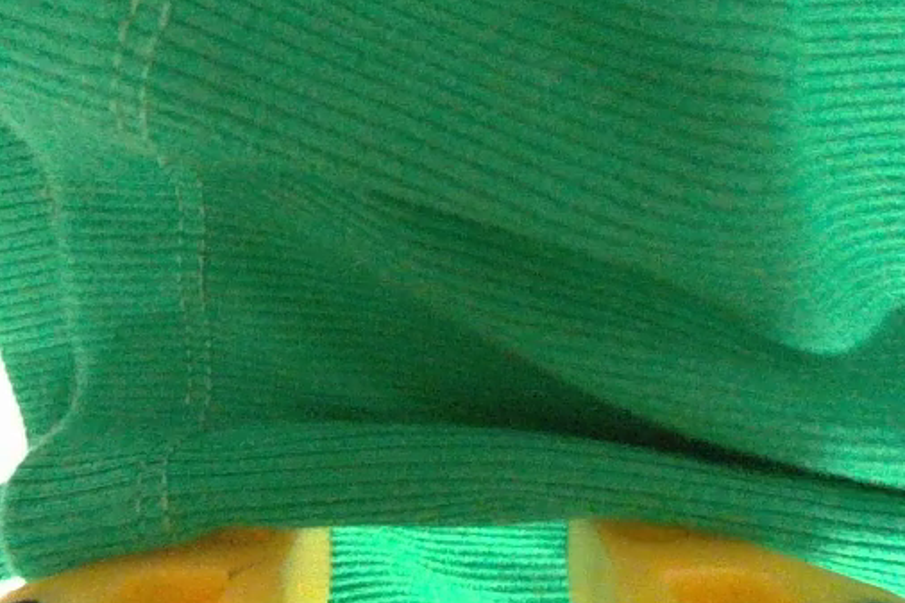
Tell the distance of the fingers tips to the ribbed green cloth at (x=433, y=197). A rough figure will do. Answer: Straight-line range from the fingertips to the ribbed green cloth at (x=433, y=197): 5 cm.
